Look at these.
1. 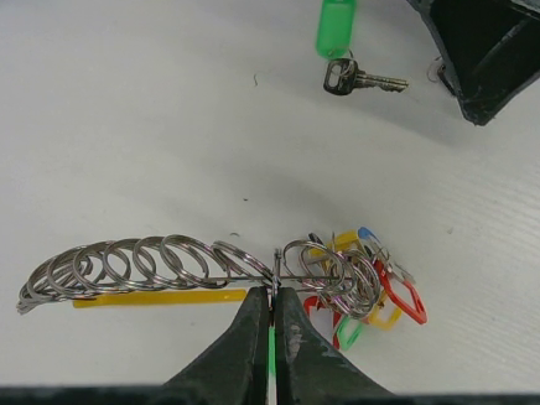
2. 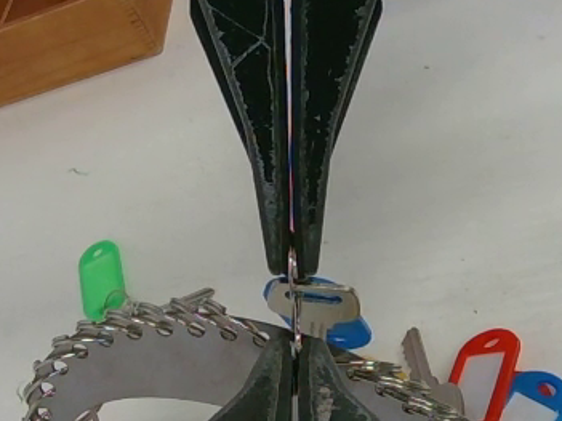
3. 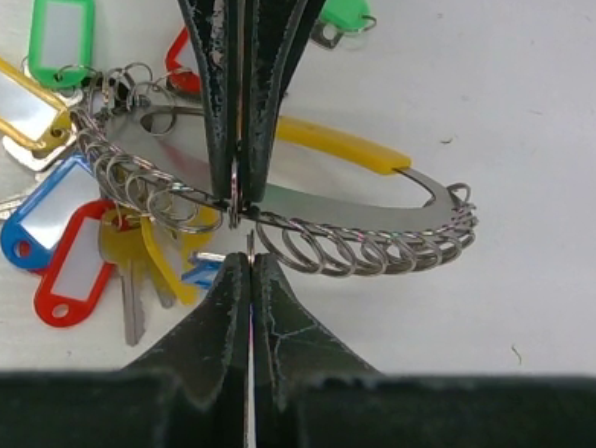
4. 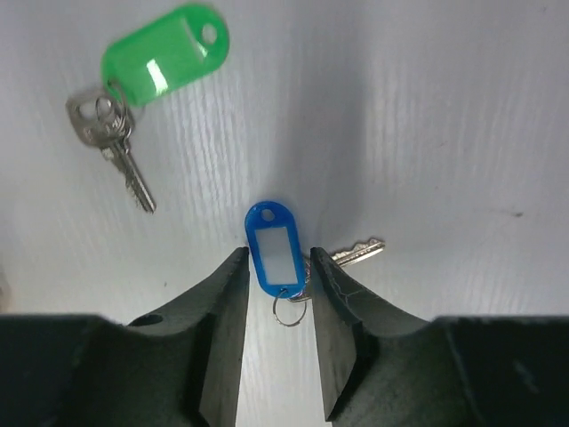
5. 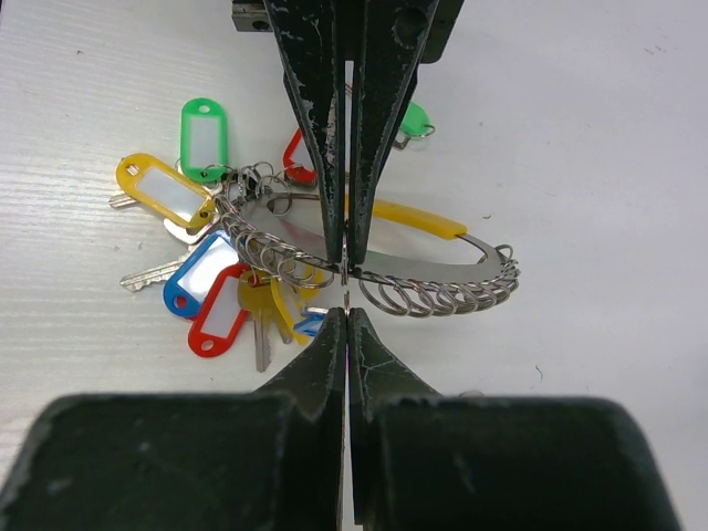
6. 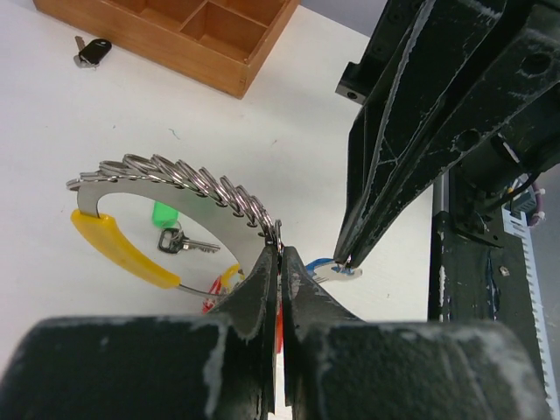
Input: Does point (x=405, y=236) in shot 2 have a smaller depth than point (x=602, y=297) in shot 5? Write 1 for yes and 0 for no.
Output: 1
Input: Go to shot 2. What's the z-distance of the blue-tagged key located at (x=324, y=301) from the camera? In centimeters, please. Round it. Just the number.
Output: 15
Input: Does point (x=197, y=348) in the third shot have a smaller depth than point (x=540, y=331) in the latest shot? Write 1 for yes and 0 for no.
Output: 1
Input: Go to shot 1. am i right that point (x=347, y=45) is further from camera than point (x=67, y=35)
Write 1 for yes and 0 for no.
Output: 0
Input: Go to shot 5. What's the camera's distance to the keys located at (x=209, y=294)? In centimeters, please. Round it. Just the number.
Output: 20
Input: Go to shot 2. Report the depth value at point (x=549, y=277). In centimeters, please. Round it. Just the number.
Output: 22
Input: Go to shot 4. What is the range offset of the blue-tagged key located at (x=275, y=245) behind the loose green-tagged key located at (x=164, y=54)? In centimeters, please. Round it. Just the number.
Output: 3
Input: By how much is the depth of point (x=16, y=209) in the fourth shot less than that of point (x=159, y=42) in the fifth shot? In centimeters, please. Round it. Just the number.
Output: 7
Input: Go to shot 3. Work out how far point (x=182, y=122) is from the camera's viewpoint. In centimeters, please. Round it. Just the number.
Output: 23
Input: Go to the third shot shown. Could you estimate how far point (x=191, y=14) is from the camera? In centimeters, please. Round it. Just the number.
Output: 12
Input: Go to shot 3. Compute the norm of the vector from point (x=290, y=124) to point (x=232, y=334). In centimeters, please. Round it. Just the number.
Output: 16
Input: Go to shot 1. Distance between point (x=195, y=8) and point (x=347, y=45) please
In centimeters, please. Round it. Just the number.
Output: 11
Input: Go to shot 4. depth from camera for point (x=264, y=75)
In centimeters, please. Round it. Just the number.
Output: 12
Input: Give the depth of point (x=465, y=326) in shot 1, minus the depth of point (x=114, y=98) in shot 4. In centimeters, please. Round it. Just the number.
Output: 14
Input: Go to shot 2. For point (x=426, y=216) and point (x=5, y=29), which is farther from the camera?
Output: point (x=5, y=29)
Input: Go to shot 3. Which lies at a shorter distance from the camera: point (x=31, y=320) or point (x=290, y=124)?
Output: point (x=31, y=320)
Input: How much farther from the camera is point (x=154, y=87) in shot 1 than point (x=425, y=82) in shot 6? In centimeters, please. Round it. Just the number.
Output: 22
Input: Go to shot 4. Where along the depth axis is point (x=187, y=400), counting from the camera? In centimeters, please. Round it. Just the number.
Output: 6
